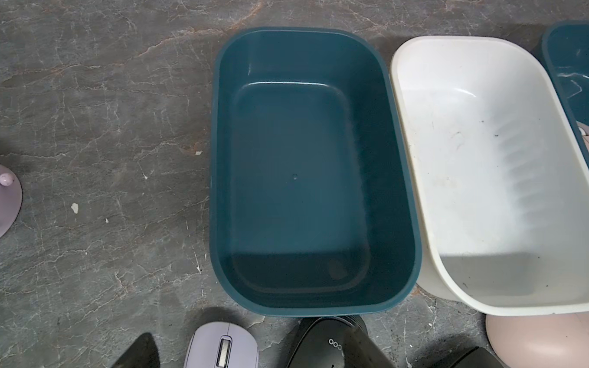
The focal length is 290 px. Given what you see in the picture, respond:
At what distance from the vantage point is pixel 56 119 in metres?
0.279

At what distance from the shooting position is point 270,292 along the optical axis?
26.4 centimetres

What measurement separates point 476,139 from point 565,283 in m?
0.152

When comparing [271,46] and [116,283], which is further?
[271,46]

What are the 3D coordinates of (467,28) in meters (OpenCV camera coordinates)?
(0.227, -0.195, 0.433)

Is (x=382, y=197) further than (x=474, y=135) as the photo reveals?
No

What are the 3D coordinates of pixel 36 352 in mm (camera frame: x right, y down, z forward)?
(-217, 133, 214)

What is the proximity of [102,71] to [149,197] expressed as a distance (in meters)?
0.158

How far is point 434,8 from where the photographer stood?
434 millimetres

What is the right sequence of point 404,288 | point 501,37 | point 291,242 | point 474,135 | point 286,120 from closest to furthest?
1. point 404,288
2. point 291,242
3. point 286,120
4. point 474,135
5. point 501,37

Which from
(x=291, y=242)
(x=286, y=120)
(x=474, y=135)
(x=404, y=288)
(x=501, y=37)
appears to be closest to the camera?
(x=404, y=288)

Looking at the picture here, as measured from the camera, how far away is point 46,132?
273 millimetres

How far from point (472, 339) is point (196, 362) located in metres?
0.251

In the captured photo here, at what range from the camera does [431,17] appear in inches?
16.82

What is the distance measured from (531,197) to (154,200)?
380 mm

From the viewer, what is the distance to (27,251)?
23.5 cm

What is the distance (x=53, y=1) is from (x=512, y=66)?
0.533 metres

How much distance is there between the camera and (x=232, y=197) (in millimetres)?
284

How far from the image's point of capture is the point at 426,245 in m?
0.244

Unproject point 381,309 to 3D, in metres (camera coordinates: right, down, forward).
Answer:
(0.060, 0.084, 0.217)

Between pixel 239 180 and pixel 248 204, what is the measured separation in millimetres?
26

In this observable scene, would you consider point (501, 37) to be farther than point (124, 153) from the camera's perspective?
Yes

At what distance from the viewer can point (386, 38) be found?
40.0 centimetres
